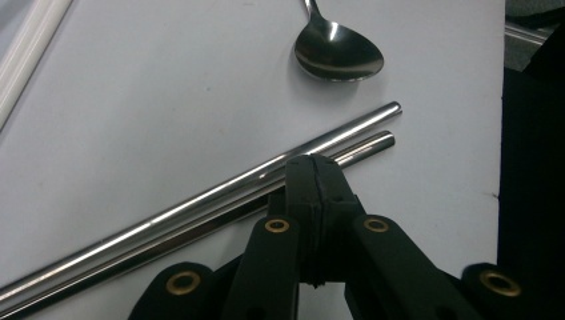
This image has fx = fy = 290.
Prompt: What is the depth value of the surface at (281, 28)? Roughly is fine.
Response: About 143 mm

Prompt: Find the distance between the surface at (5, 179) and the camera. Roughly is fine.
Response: About 107 mm

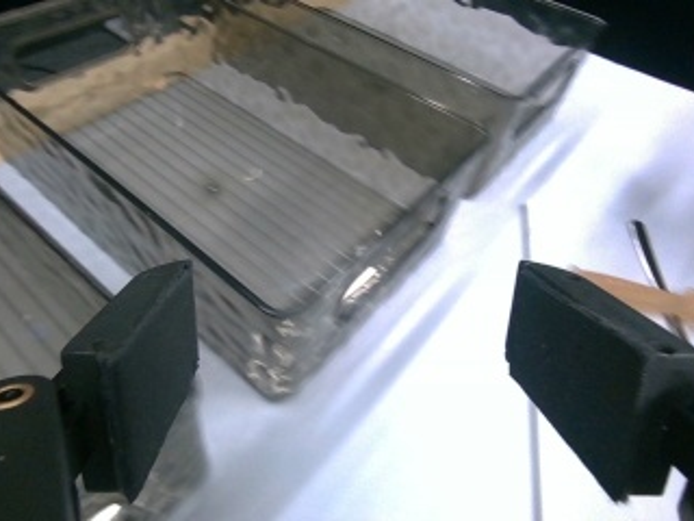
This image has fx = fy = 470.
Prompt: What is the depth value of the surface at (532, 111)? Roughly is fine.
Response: About 321 mm

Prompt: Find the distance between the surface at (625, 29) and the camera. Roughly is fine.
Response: About 806 mm

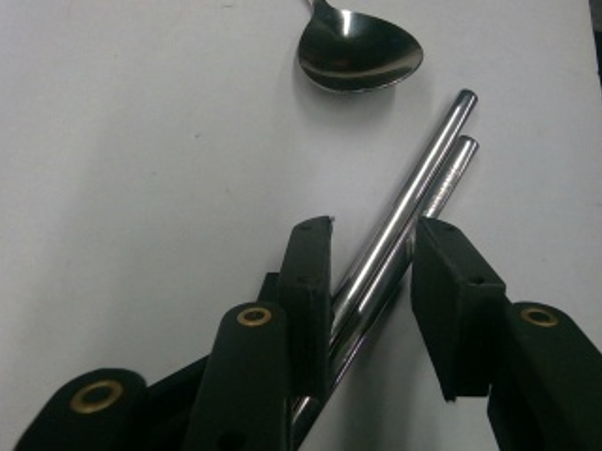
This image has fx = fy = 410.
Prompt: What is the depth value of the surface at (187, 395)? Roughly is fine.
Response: About 66 mm

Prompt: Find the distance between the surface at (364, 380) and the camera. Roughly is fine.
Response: About 102 mm

